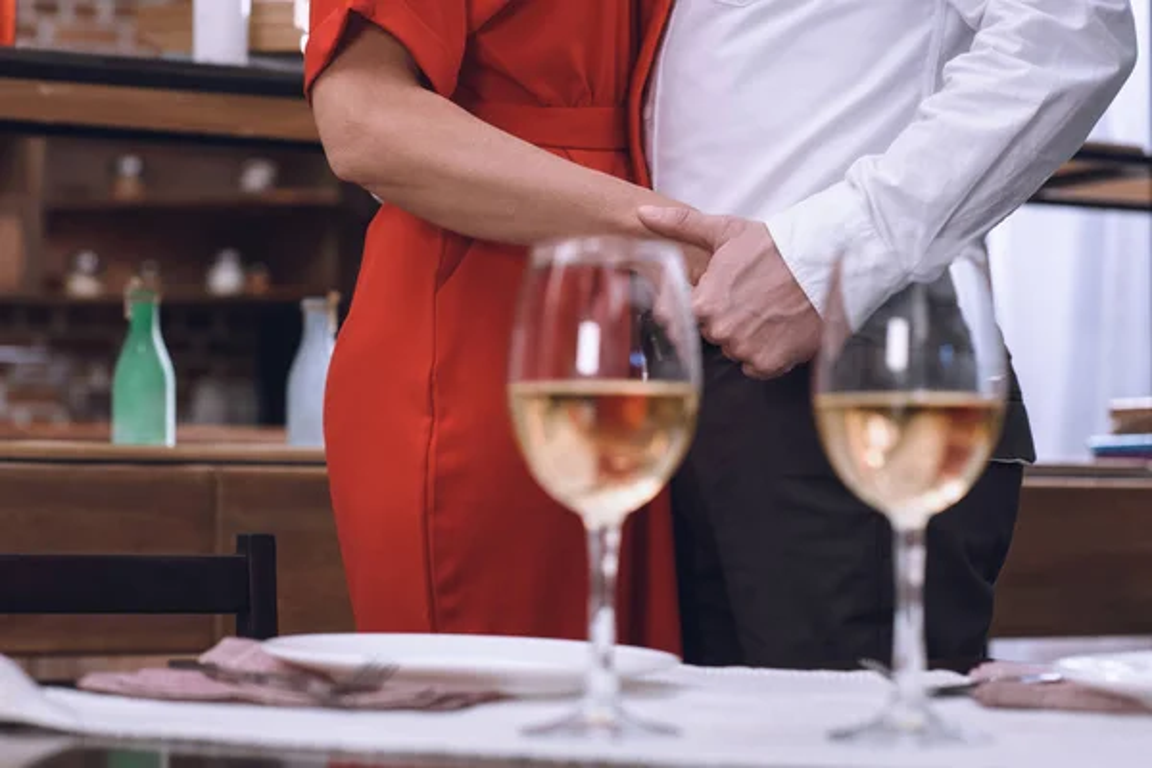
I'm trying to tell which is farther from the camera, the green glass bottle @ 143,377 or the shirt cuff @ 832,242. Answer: The green glass bottle sits farther back.
